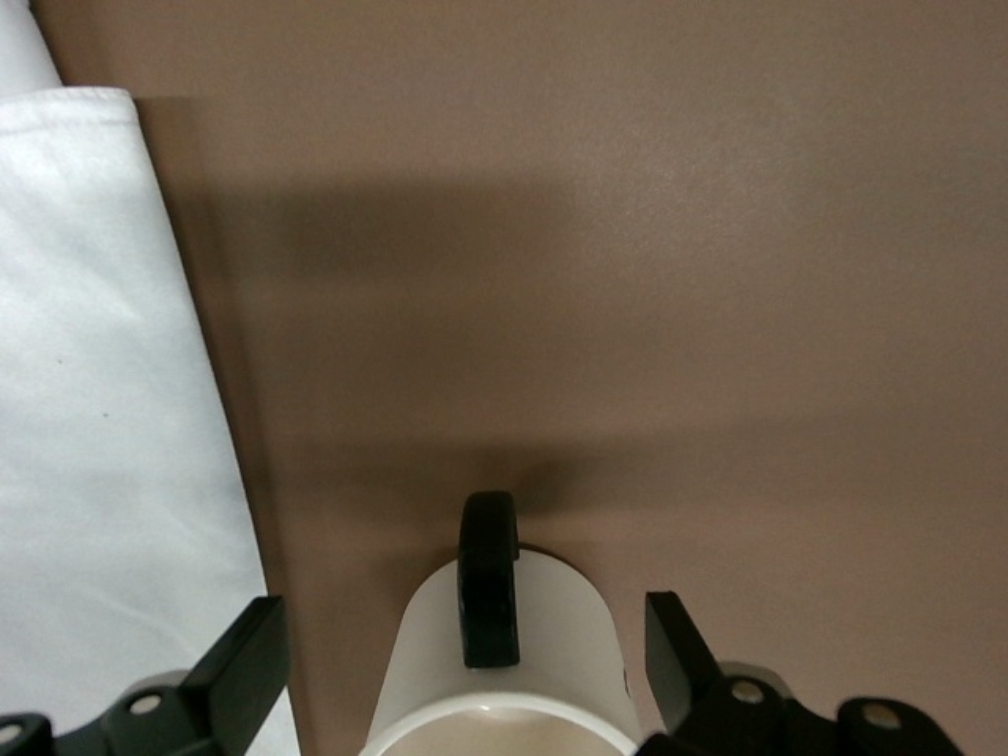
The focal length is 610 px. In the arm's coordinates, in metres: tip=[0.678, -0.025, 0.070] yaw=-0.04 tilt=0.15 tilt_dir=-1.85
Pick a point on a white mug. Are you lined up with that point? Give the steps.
White mug: pixel (561, 701)
Spot straight below the gripper: (469, 590)
Error right in the image ~ 0.025 m
Error up in the image ~ -0.026 m
Image right, in the arm's axes = (cos(yaw), sin(yaw)) = (cos(-0.04), sin(-0.04)) = (0.999, -0.040)
Image up, in the arm's axes = (-sin(yaw), cos(yaw)) = (0.040, 0.999)
Move = error right * image right + error up * image up = 0.025 * (0.999, -0.040) + (-0.026) * (0.040, 0.999) = (0.024, -0.027) m
Target = tip + move = (0.678, -0.025) + (0.024, -0.027) = (0.702, -0.052) m
Distance to move = sqrt(0.024**2 + (-0.027)**2) = 0.036 m
Lined up (within 0.02 m)? 0.036 >= 0.02, so no
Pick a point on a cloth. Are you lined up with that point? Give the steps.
Cloth: pixel (131, 566)
Spot straight below the gripper: (469, 590)
Error right in the image ~ -0.146 m
Error up in the image ~ -0.035 m, after correcting for the viewing angle (in raw pixels, the point is above the landing spot)
Image right, in the arm's axes = (cos(yaw), sin(yaw)) = (cos(-0.04), sin(-0.04)) = (0.999, -0.040)
Image up, in the arm's axes = (-sin(yaw), cos(yaw)) = (0.040, 0.999)
Move = error right * image right + error up * image up = -0.146 * (0.999, -0.040) + (-0.035) * (0.040, 0.999) = (-0.147, -0.029) m
Target = tip + move = (0.678, -0.025) + (-0.147, -0.029) = (0.531, -0.054) m
Distance to move = sqrt((-0.147)**2 + (-0.029)**2) = 0.150 m
Lined up (within 0.02 m)? 0.150 >= 0.02, so no
